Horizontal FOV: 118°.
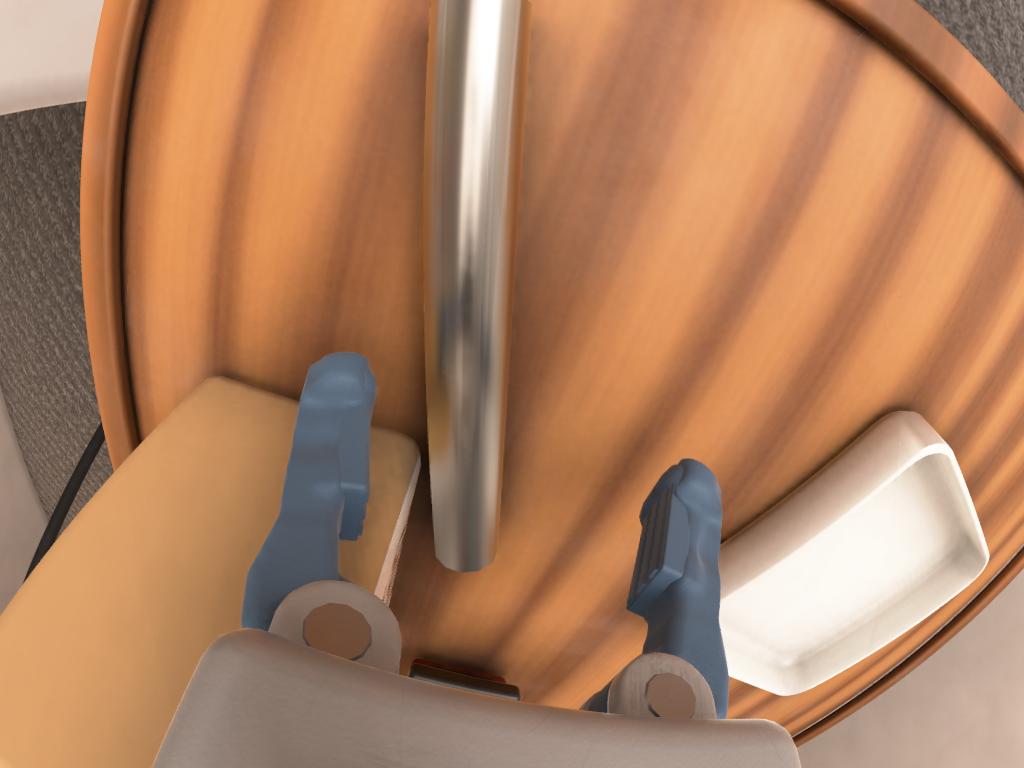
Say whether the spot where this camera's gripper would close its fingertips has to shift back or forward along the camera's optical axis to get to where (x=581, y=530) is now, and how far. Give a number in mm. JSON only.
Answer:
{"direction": "forward", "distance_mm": 50}

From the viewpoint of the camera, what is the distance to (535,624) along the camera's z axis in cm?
20.5

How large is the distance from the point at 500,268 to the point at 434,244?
0.051 feet

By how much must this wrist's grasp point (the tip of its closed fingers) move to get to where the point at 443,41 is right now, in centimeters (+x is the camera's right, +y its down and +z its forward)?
(-1.5, -8.2, -4.1)

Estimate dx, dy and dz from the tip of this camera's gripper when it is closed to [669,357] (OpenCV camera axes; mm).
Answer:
(43, -22, 13)

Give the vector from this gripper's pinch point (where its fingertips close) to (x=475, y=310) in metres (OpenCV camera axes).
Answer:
(-0.010, -0.031, -0.013)

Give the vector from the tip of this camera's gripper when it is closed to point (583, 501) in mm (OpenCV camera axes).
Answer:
(23, 26, 42)

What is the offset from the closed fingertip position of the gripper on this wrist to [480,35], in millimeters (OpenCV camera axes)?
(-8, -82, -43)

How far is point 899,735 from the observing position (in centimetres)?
109.2

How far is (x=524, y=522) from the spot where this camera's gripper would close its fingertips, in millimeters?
60

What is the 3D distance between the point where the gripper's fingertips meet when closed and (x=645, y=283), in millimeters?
53

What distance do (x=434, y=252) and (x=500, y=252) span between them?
0.014 metres

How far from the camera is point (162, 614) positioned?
7.5cm

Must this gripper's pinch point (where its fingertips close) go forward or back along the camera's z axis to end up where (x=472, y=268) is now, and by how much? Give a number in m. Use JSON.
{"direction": "back", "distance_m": 0.018}

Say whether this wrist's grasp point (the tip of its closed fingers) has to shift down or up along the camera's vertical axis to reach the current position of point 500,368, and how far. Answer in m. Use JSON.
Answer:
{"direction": "up", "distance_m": 0.018}

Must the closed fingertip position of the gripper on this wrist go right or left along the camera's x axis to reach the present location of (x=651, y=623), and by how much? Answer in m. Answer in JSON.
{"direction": "right", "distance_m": 0.026}

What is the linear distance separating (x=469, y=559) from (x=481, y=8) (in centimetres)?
14.9

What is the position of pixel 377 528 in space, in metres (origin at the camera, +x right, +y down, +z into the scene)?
(-0.033, 0.036, 0.116)

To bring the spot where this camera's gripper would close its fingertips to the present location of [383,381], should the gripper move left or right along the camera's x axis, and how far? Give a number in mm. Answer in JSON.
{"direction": "left", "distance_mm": 40}

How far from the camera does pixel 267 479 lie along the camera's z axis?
0.378 ft
